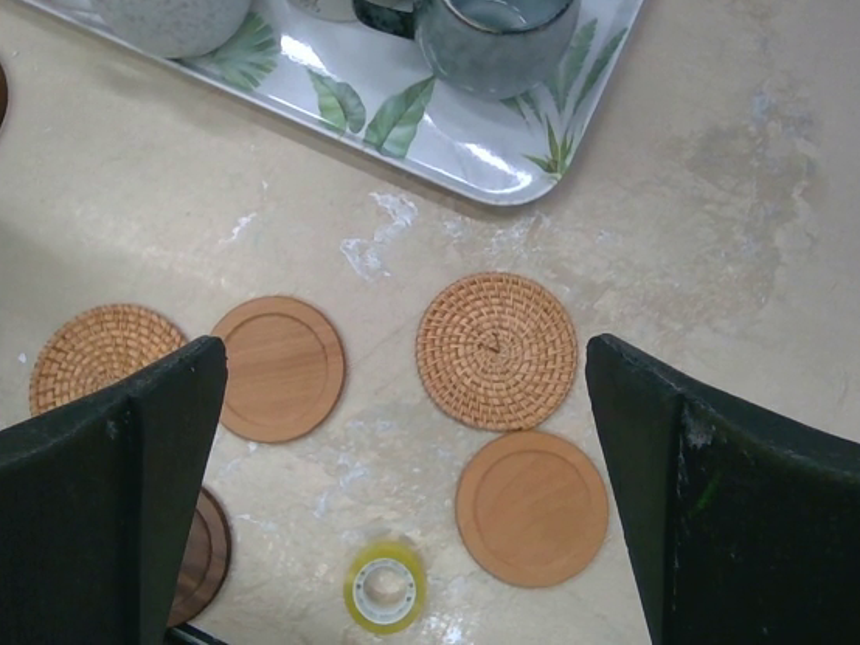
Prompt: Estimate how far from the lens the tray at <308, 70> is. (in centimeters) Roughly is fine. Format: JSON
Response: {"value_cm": 40}

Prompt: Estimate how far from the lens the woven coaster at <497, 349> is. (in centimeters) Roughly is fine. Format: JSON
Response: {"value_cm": 38}

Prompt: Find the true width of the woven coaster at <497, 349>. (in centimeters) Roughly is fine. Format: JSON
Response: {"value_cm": 10}

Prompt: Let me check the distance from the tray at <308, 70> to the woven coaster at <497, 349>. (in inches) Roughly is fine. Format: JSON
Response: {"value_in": 9}

